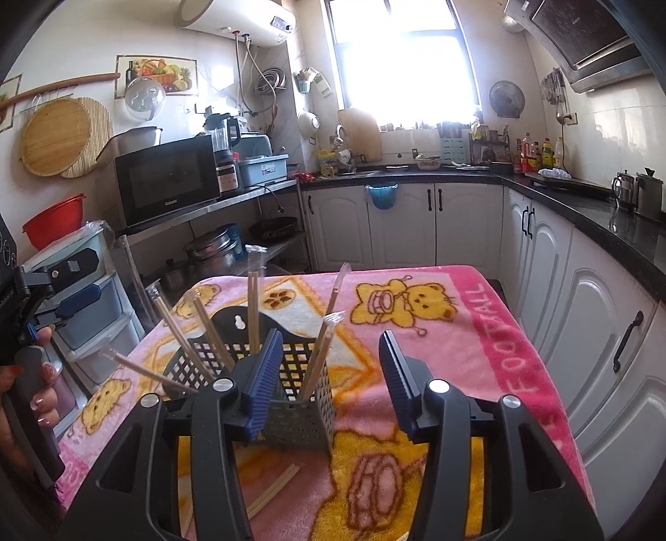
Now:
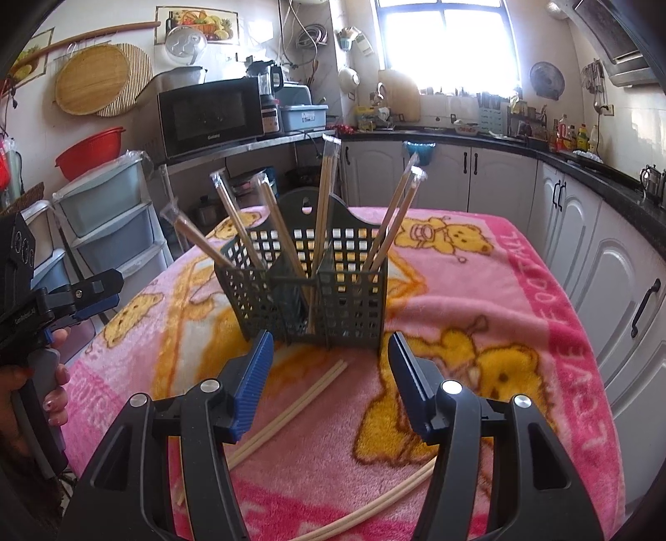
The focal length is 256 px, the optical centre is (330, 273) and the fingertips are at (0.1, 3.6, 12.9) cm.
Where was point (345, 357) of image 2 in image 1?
[296, 460]
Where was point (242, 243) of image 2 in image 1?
[187, 355]
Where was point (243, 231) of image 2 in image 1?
[186, 343]
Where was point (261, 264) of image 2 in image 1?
[209, 371]
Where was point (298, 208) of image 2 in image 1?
[232, 324]
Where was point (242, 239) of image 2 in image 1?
[186, 351]
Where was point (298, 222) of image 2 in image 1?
[234, 337]
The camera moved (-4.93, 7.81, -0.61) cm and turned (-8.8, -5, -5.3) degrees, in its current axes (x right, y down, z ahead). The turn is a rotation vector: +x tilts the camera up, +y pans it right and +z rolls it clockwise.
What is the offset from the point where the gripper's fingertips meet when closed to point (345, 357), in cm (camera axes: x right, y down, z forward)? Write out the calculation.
Match in image 1: (296, 460)
Lens distortion: too large to triangulate
Estimated depth ~ 27.3 cm
Right of the camera ~ 1.6 cm
Down from the camera ~ 9.2 cm
Offset = (right, down, depth) - fingertips = (1.6, 9.2, 27.3) - (0.1, 3.6, 12.9) = (1.5, 5.6, 14.4) cm
Between the fingers? no
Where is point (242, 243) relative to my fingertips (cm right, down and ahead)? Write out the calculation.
Match in image 1: (187, 355)
Lens distortion: too large to triangulate
Estimated depth ~ 29.7 cm
Right of the camera ~ -10.7 cm
Down from the camera ~ -3.7 cm
Offset = (right, down, depth) - fingertips = (-10.7, -3.7, 29.7) - (0.1, 3.6, 12.9) = (-10.8, -7.3, 16.8) cm
Between the fingers? no
